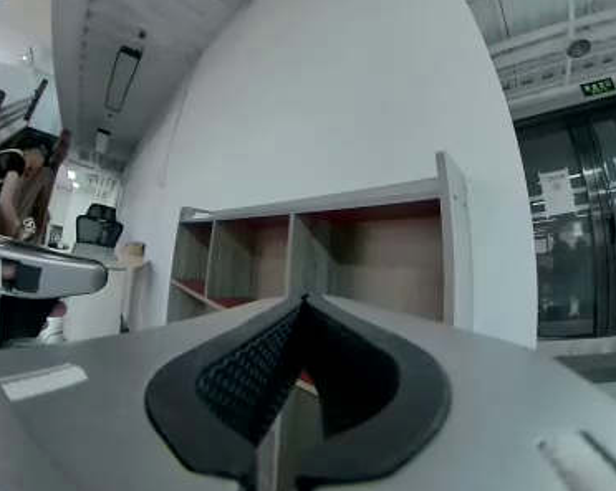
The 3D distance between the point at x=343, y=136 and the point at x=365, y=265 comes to 11 inches.
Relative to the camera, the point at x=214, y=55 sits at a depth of 54 inches.
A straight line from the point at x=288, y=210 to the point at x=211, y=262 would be 12 inches long.
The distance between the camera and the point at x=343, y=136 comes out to 21 inches.
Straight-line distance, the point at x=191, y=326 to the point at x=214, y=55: 78 inches.
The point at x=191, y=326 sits 4 inches from the camera.
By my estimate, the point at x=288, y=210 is 17 inches from the camera.
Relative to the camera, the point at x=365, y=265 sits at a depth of 18 inches.
